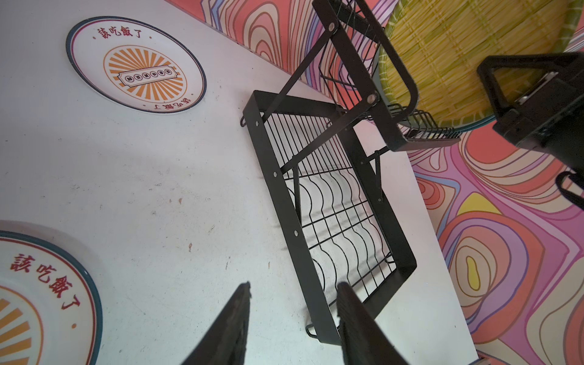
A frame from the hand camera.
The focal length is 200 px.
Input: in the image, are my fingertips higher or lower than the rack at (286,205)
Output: lower
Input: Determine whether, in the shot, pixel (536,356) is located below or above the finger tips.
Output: below
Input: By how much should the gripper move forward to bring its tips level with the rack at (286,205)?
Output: ~0.213 metres
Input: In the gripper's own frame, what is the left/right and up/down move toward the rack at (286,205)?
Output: 0.009 metres left, 0.094 metres down
